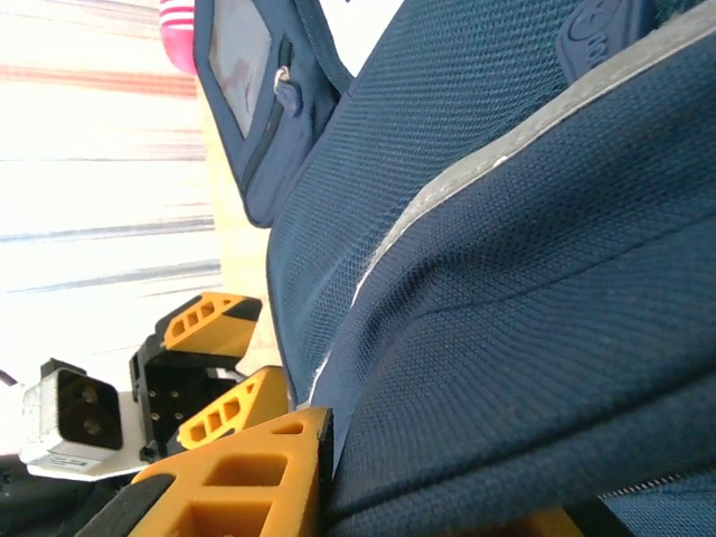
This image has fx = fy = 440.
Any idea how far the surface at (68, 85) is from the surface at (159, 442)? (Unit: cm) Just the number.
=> 61.5
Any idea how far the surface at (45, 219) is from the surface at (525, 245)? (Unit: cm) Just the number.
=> 71.4
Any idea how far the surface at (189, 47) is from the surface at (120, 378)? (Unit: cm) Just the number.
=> 48.5
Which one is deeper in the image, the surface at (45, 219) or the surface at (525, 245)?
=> surface at (45, 219)
